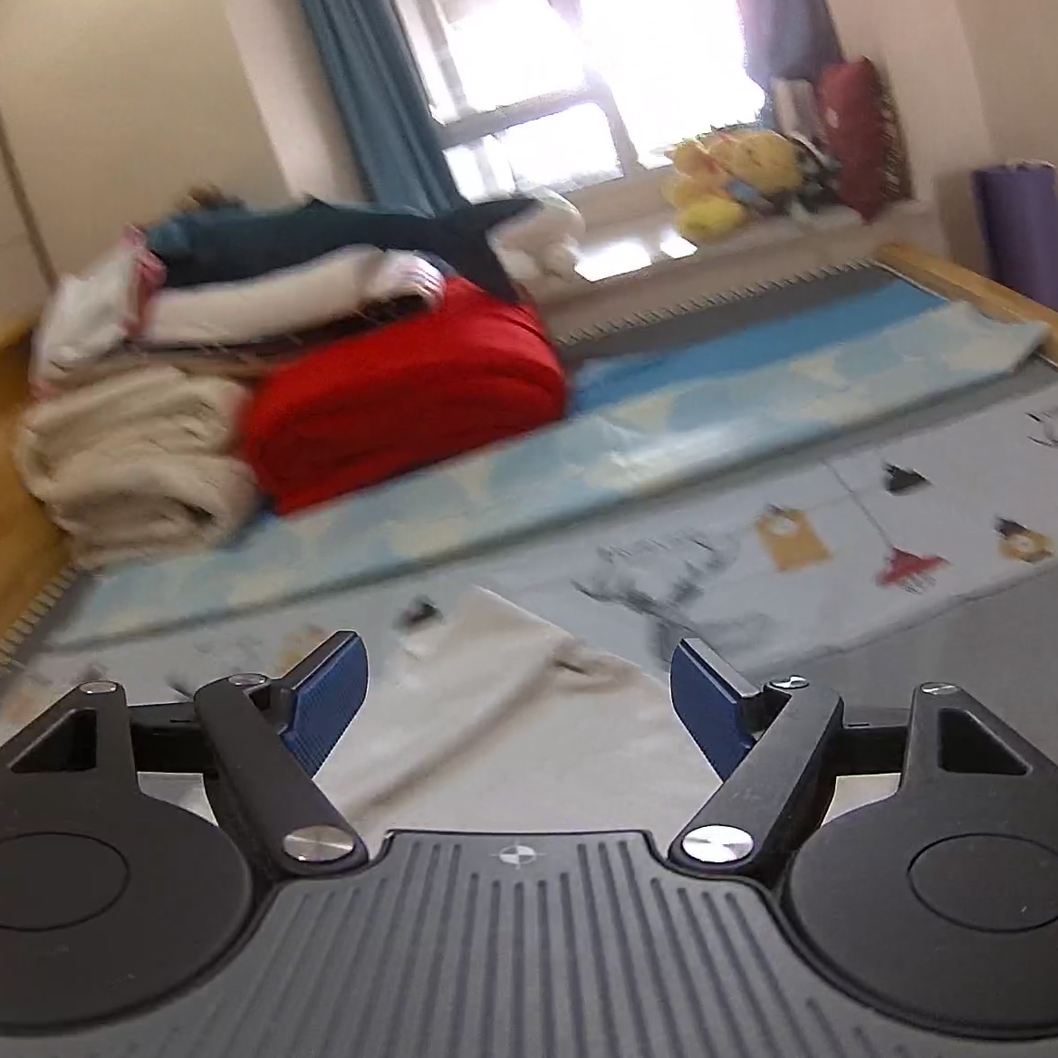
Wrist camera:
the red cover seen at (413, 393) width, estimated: 258mm.
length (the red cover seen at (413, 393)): 594mm.
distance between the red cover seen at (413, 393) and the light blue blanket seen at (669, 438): 426mm.
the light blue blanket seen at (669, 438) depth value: 1020mm.
